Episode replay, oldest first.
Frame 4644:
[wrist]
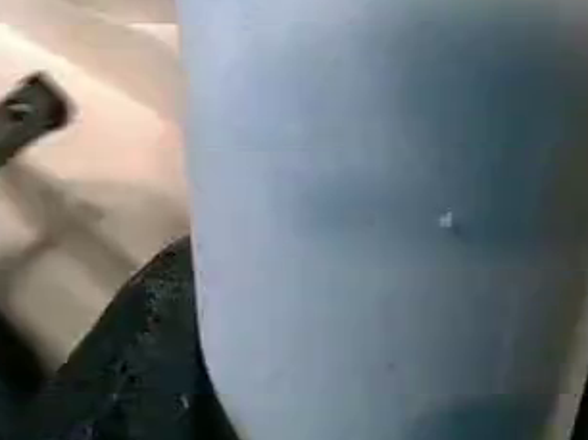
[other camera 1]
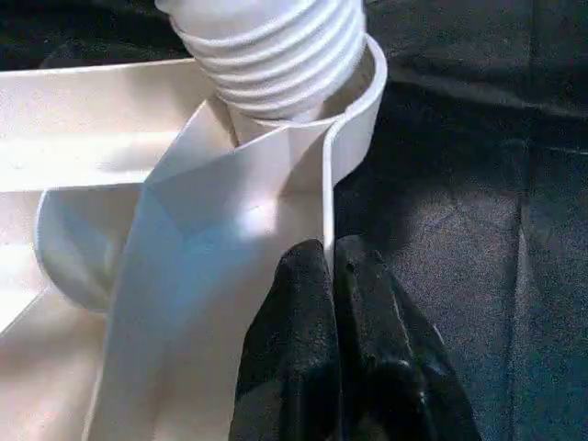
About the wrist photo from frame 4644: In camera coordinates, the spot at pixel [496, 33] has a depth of 0.045m.
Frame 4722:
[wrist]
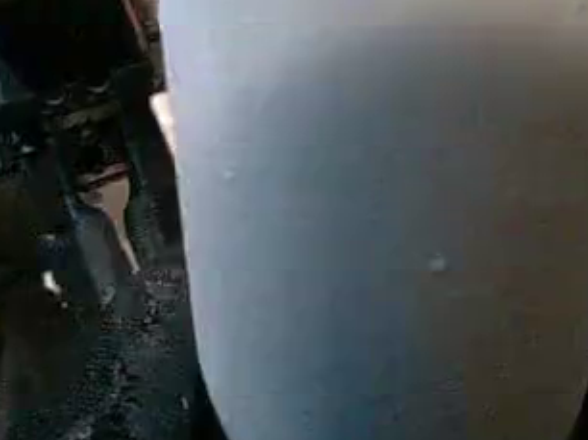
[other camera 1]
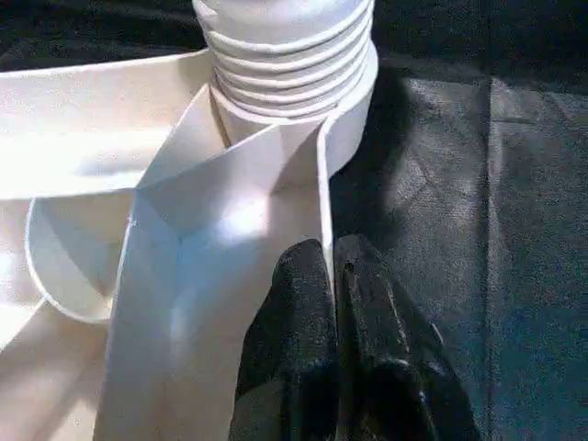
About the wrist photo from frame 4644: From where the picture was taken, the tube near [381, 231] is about 0.052m away.
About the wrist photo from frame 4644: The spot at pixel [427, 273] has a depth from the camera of 0.053m.
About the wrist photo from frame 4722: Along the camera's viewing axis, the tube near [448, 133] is 0.050m out.
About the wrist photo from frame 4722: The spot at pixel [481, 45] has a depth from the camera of 0.047m.
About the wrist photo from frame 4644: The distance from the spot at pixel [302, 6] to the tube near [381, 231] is 0.016m.
